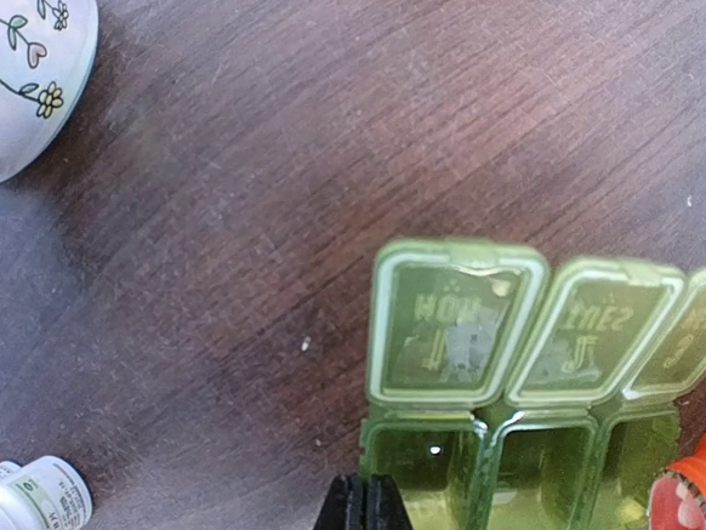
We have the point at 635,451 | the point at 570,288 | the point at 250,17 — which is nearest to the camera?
the point at 570,288

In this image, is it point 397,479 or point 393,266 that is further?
point 397,479

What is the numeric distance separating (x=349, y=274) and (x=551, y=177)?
0.063 metres

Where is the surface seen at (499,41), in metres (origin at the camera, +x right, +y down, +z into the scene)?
(0.044, -0.068, 0.106)

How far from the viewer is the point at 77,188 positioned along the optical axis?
113 millimetres

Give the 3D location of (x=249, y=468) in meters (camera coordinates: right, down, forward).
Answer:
(-0.031, 0.060, 0.108)

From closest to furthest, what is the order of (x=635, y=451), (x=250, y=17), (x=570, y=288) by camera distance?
(x=570, y=288), (x=635, y=451), (x=250, y=17)

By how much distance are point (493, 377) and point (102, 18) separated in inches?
6.82

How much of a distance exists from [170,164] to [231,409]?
7.4 centimetres

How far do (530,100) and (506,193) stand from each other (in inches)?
1.20

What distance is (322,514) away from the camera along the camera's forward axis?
7.1cm

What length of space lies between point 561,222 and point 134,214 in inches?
4.93

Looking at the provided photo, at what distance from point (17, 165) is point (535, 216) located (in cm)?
16.5

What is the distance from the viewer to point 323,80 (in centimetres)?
10.9

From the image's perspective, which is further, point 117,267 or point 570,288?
point 117,267

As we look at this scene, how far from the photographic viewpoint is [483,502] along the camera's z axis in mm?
88

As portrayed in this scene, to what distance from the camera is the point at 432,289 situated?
0.067 meters

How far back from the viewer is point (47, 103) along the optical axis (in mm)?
96

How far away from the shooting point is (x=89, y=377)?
11.2 cm

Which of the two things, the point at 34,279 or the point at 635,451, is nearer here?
the point at 635,451

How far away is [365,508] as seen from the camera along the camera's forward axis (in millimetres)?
79

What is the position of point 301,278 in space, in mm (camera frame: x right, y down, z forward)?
(-14, 4, 108)

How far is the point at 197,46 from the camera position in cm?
11.2
